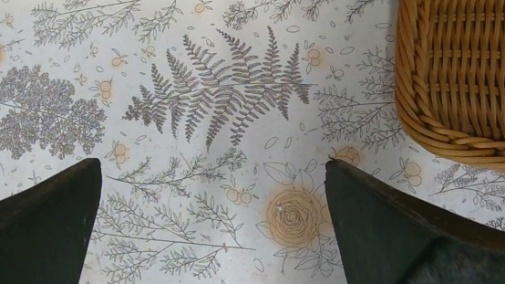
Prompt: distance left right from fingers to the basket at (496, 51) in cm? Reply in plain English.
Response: The lateral offset of the basket from the gripper fingertips is 19.0cm right.

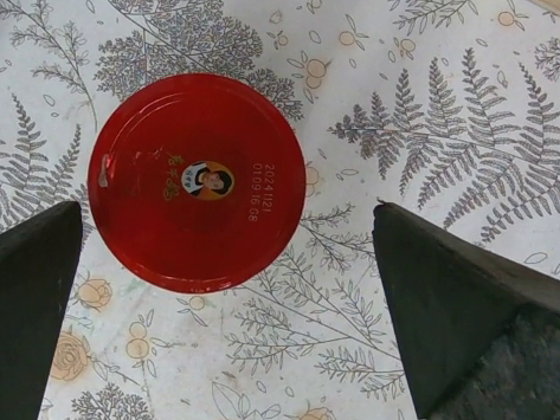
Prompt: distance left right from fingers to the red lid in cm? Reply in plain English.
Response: The lateral offset of the red lid from the gripper fingertips is 0.8cm left.

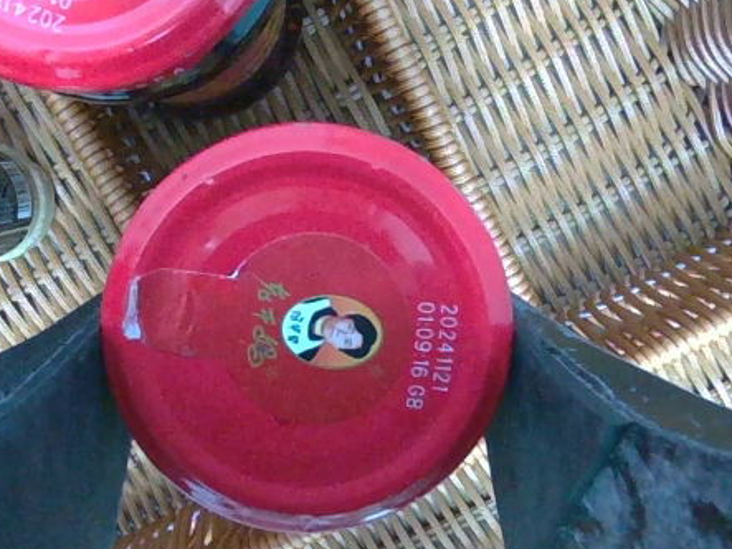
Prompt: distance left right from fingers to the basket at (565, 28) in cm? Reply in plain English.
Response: The lateral offset of the basket at (565, 28) from the gripper fingertips is 8.7cm right.

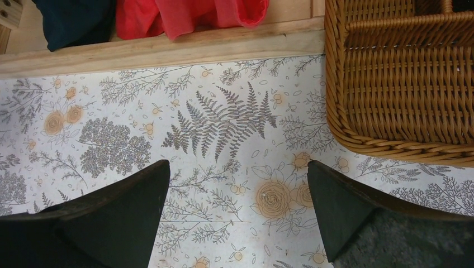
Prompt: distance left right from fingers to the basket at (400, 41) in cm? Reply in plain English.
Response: The lateral offset of the basket from the gripper fingertips is 17.0cm right.

